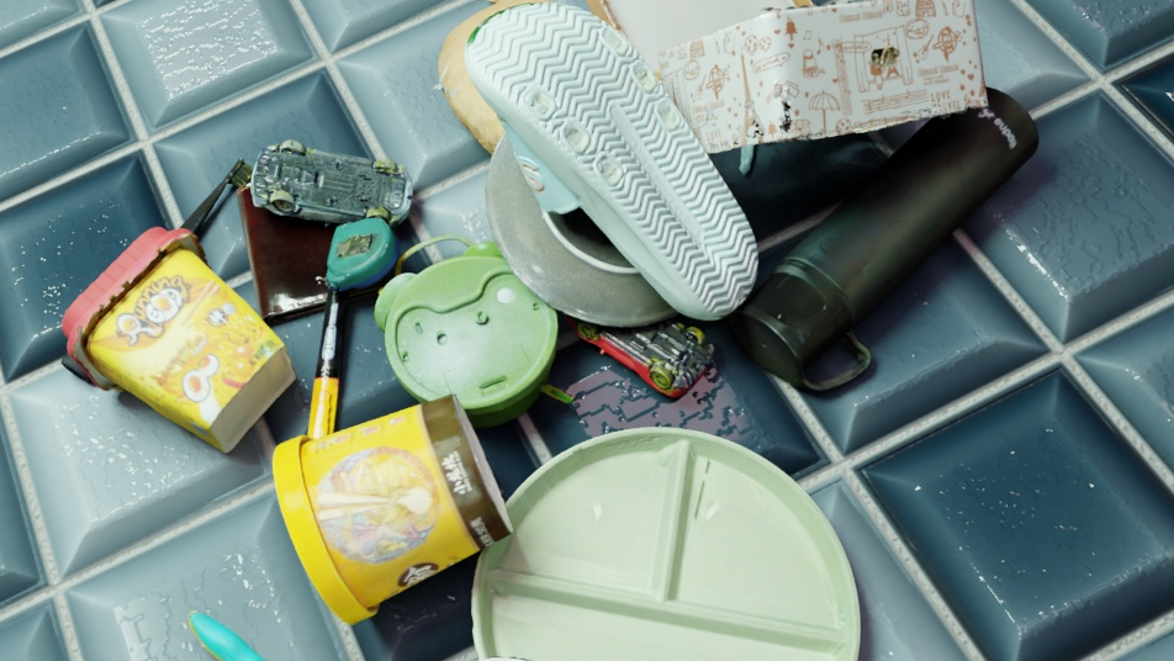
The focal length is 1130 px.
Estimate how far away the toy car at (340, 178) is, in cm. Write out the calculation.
Edges: (252, 170), (411, 204)
Actual size ≈ 12.2 cm
Size in pixels = √((411 − 252)² + (204 − 170)²) = 163 px
Depth = focal length × actual size / size in pixels = 1130 × 12.2 / 163 = 84.6 cm
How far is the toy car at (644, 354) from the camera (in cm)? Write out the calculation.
Edges: (577, 322), (683, 395)
Actual size ≈ 8.8 cm
Size in pixels = √((683 − 577)² + (395 − 322)²) = 129 px
Depth = focal length × actual size / size in pixels = 1130 × 8.8 / 129 = 77.1 cm
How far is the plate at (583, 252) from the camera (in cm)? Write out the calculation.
Edges: (499, 143), (673, 317)
Actual size ≈ 16.8 cm
Size in pixels = √((673 − 499)² + (317 − 143)²) = 246 px
Depth = focal length × actual size / size in pixels = 1130 × 16.8 / 246 = 77.2 cm
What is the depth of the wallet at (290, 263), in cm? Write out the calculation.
Edges: (246, 186), (273, 323)
Actual size ≈ 10.5 cm
Size in pixels = √((273 − 246)² + (323 − 186)²) = 140 px
Depth = focal length × actual size / size in pixels = 1130 × 10.5 / 140 = 84.8 cm
